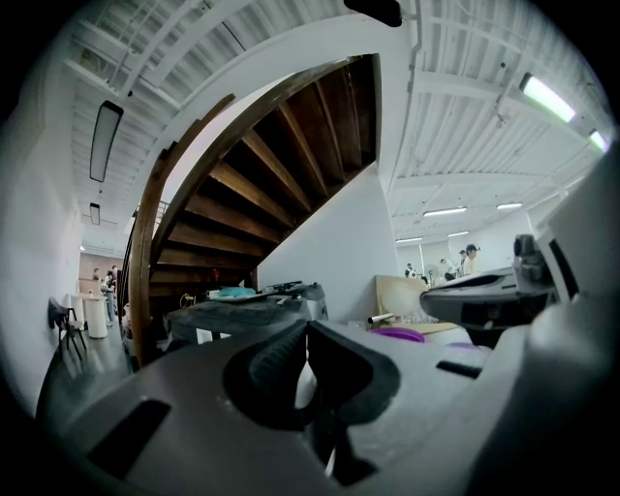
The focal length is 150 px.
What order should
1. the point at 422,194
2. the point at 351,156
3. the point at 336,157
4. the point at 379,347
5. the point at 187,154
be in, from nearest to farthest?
1. the point at 379,347
2. the point at 187,154
3. the point at 336,157
4. the point at 351,156
5. the point at 422,194

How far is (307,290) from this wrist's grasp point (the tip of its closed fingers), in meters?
1.108

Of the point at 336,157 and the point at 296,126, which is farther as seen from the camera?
the point at 336,157

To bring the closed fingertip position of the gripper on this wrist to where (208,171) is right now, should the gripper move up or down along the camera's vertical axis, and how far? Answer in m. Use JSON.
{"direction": "up", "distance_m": 0.474}

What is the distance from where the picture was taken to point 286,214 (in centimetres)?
155.4

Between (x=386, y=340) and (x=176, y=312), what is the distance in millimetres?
807

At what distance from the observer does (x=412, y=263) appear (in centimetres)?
491.4

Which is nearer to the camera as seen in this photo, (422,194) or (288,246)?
(288,246)

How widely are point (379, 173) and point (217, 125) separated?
178.1 cm

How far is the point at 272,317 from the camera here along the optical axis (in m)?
0.469

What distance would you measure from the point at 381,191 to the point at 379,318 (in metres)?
1.459

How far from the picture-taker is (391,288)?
1309 millimetres

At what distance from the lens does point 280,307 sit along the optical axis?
54.6cm

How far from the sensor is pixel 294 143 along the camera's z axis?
88.9 centimetres

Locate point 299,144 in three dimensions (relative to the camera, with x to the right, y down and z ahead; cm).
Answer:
(-5.5, -72.7, 89.8)

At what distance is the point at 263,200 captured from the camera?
1.181 metres

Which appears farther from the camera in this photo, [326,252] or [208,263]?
[326,252]

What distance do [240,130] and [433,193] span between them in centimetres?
350.9

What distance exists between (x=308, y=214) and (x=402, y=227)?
148.17 inches

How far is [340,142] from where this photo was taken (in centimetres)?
120.3

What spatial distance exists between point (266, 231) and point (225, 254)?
533 millimetres

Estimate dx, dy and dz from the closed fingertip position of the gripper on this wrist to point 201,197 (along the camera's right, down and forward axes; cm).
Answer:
(-73.2, -40.3, 72.5)

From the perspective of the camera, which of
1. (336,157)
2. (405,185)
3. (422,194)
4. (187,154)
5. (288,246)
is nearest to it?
(187,154)

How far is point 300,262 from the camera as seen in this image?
1.722 m

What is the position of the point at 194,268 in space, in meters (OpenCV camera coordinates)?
(-1.196, 0.216, 1.310)

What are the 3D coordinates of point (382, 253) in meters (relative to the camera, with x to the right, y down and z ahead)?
(0.827, 0.055, 1.519)

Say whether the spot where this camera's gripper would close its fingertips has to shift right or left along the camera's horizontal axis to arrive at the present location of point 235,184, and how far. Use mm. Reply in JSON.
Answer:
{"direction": "left", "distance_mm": 490}
